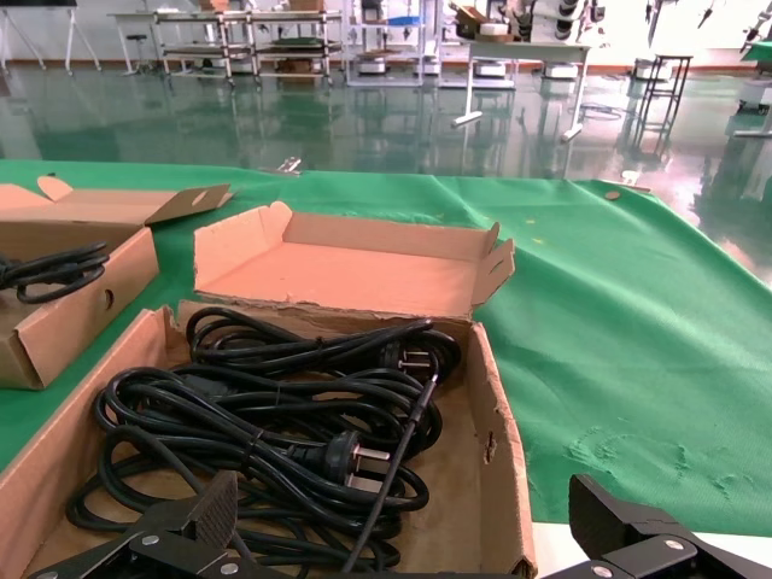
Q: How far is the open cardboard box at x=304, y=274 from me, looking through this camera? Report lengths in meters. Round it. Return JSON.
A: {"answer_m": 0.45}
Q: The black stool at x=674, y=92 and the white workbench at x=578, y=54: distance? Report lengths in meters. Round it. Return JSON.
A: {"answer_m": 1.77}
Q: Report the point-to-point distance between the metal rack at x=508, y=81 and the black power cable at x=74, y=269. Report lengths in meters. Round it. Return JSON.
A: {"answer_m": 4.14}
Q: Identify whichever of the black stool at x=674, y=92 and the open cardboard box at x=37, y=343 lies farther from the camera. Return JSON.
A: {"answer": "black stool"}
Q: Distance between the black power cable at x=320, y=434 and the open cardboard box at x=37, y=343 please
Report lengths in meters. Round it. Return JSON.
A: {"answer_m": 0.22}
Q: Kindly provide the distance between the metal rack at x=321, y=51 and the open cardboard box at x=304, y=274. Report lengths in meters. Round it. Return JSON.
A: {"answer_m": 4.25}
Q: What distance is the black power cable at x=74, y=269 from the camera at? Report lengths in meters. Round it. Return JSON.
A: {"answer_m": 0.37}
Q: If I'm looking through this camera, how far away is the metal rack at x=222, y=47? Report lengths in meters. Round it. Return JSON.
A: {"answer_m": 4.37}
